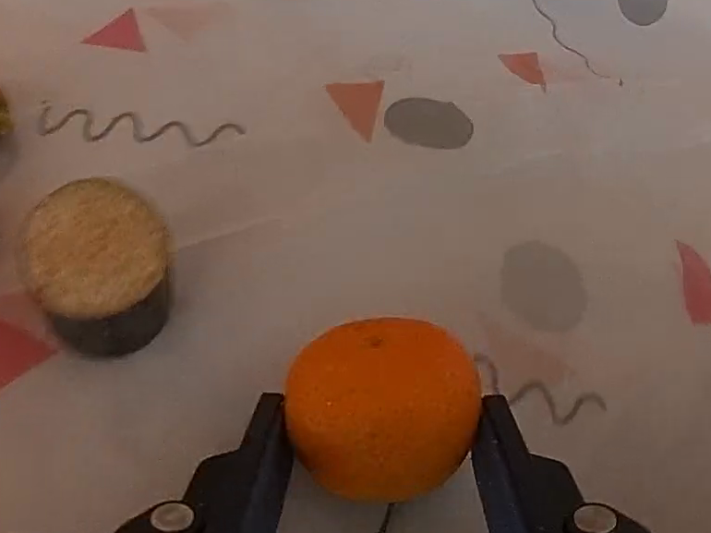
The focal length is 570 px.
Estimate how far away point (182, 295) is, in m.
0.14
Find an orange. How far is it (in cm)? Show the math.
Location: (382, 398)
Opposite edges: (284, 410), (479, 410)
Span in the image = 479 − 284 = 195 px
Physical span ≈ 3.8 cm
Depth = focal length × physical span / span in the image = 570 × 3.8 / 195 = 11.1 cm
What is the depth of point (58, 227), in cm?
11.6
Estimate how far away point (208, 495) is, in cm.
8.1
